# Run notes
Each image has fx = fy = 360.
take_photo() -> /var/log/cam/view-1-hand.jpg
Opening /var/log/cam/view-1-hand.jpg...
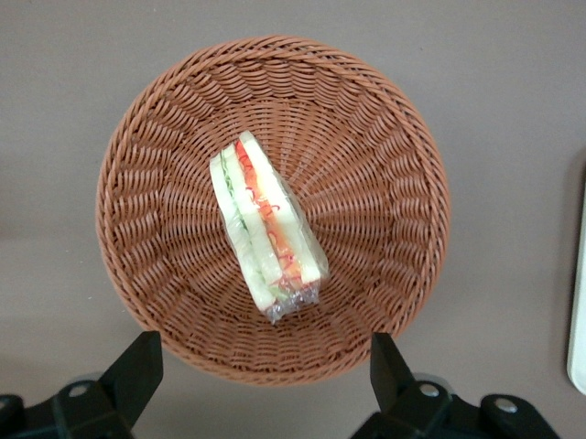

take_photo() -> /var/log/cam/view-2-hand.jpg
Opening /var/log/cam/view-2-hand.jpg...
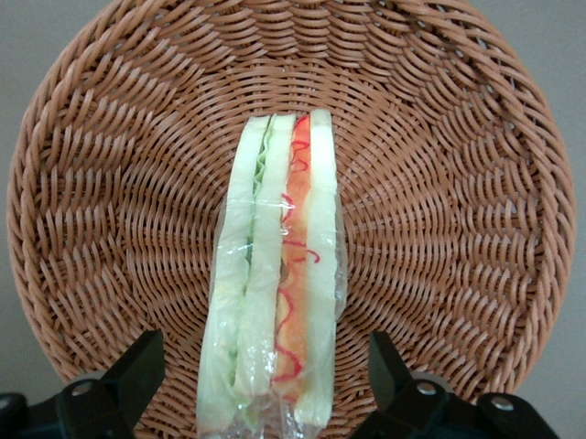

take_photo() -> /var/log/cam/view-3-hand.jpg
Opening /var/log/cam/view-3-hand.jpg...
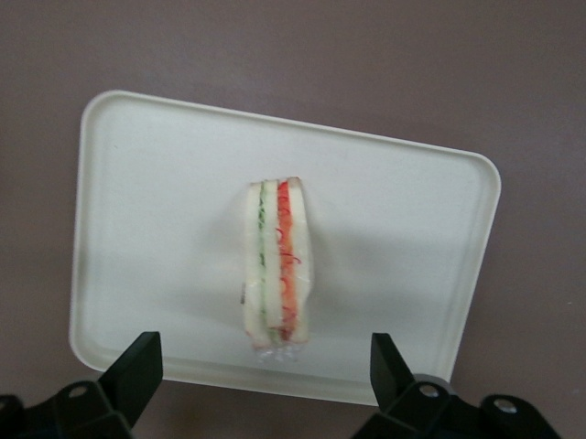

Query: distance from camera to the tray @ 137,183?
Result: 32.5cm
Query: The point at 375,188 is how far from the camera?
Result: 33.4cm
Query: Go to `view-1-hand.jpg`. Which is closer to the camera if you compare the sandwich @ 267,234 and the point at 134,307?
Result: the sandwich @ 267,234
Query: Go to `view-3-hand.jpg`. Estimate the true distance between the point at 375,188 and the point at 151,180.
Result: 20.8cm
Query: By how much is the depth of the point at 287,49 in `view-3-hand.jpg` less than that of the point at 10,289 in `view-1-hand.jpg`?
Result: 4.9cm
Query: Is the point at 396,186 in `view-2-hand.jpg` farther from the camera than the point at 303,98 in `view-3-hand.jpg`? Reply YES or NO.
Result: NO
